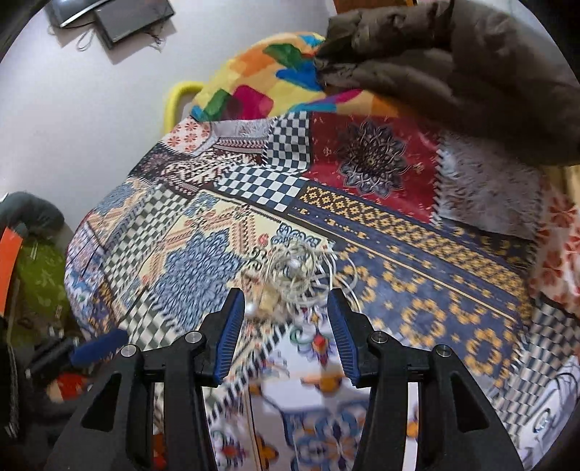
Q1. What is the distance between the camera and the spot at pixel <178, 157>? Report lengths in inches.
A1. Approx. 20.0 in.

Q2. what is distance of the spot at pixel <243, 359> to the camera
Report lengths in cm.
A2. Approx. 18.1 cm.

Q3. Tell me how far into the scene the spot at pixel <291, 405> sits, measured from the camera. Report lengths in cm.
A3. Approx. 14.7 cm.

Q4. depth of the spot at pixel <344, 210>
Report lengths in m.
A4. Approx. 0.234 m.

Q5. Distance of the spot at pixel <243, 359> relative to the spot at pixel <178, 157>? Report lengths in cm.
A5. Approx. 51.5 cm.

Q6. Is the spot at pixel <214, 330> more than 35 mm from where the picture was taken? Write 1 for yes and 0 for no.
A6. 1

